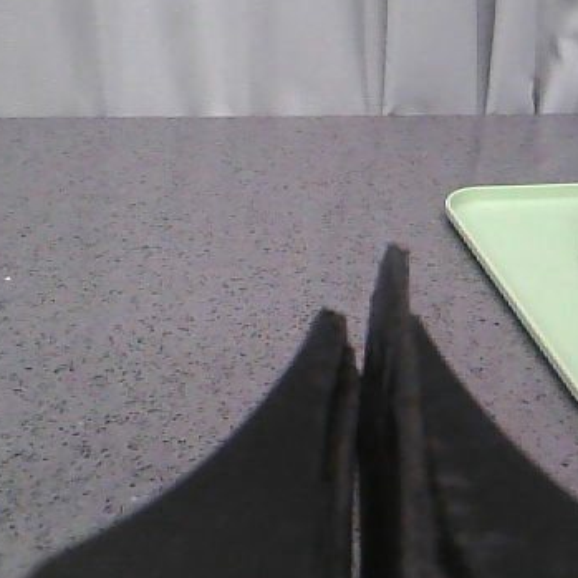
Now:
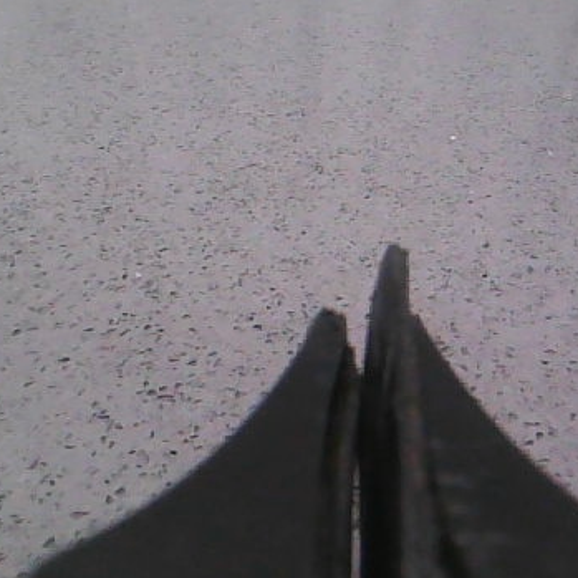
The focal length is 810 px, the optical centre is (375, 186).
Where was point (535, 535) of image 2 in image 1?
on the gripper
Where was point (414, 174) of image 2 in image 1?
[176, 441]
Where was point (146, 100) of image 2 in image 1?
out of view
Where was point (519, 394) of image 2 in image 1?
out of view
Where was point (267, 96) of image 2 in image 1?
[31, 340]
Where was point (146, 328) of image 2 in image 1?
out of view
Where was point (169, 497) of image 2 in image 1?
on the gripper
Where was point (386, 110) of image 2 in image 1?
[154, 347]
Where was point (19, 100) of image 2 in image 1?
out of view
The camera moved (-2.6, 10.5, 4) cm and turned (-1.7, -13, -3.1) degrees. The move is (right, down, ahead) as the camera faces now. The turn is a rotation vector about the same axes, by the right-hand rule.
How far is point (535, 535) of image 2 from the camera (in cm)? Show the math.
Match in image 1: it moves with the camera, so can't triangulate
Depth by eye ≈ 6.6 cm
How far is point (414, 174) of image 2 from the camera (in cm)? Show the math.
Match in image 1: (176, 441)
Lens distortion: small
Without the rotation = (176, 441) rotated by (1.7, 13, 3.1) degrees = (352, 402)
Disparity in y = 402 - 174 = 228 px
Pixels from centre = 402 - 186 = 216 px
Depth = (focal length * move down - pixels from centre * move ahead) / disparity = (810 * 10.5 - 216 * 4) / 228 = (8505 - 864) / 228 = 7641 / 228 = 33.5 cm
